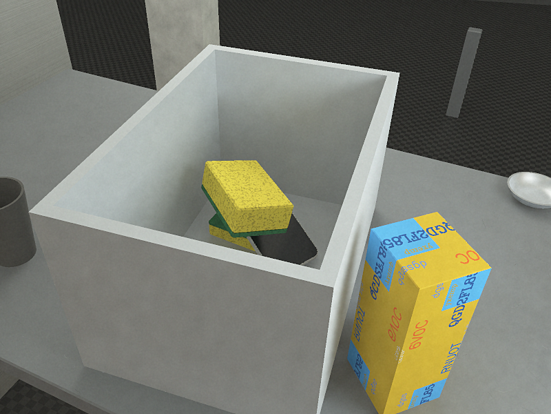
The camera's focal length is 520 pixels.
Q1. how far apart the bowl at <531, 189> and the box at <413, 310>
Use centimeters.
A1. 52.1

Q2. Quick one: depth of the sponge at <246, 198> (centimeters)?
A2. 60.7

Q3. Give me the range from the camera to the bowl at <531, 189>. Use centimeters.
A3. 83.7

